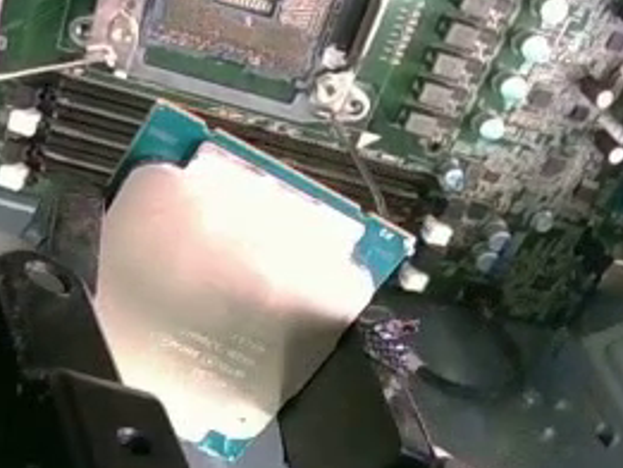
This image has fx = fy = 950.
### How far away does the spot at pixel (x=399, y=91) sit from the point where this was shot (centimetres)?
33.2 centimetres from the camera.

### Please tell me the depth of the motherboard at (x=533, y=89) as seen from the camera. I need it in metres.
0.338 metres.

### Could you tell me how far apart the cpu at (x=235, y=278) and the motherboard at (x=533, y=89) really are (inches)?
It comes to 8.6 inches.

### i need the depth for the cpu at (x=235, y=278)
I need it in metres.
0.143 metres from the camera.

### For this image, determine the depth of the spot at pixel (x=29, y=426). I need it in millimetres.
Somewhere near 86 millimetres.

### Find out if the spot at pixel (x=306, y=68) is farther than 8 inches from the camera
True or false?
true

